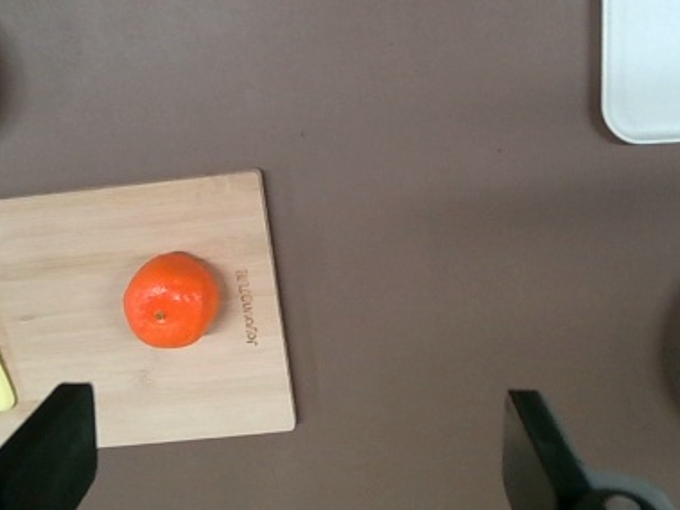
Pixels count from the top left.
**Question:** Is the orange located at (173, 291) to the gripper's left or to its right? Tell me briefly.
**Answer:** Left, as far as I can tell.

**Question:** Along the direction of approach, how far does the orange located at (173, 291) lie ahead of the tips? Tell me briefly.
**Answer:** 37.9 cm from the fingertips.

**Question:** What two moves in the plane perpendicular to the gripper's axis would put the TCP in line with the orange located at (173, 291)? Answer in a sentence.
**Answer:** It's 12.6 cm to the left and 7.1 cm down.

